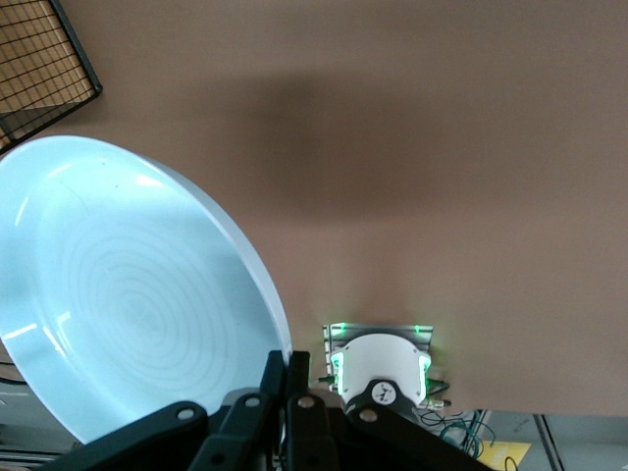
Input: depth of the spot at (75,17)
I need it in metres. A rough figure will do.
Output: 0.41
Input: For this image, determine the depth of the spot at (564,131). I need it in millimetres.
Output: 430
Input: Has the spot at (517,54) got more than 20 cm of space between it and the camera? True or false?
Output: true
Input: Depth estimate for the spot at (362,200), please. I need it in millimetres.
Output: 518
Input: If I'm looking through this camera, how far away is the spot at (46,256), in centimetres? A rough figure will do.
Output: 21
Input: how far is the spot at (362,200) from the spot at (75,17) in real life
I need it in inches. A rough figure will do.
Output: 15
